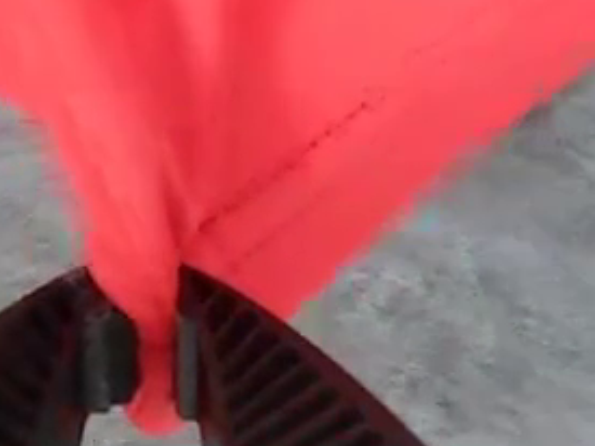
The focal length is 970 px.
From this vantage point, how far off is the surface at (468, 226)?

8 inches

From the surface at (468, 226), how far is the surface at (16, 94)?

4 inches

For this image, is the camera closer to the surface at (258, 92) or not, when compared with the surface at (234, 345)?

No

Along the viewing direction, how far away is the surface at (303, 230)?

8 inches

